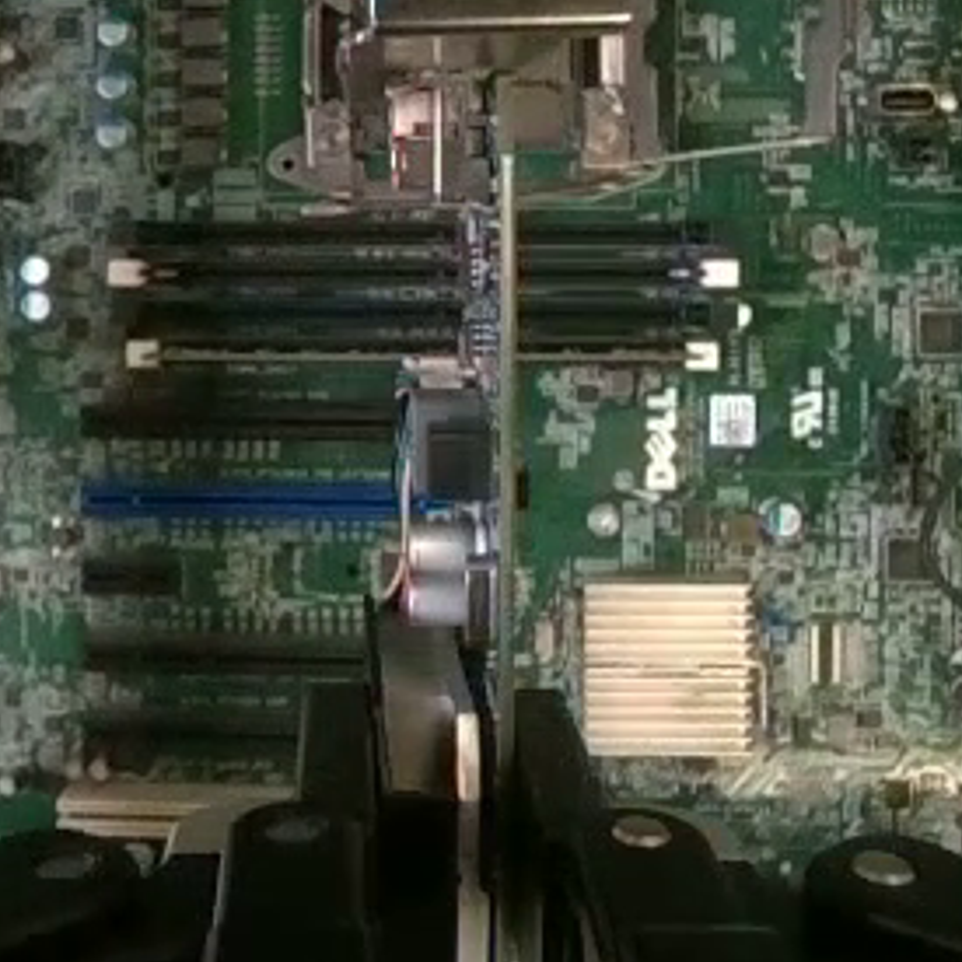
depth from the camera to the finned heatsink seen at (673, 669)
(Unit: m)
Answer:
I'd estimate 0.346 m.
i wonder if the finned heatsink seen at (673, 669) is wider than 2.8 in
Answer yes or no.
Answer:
no
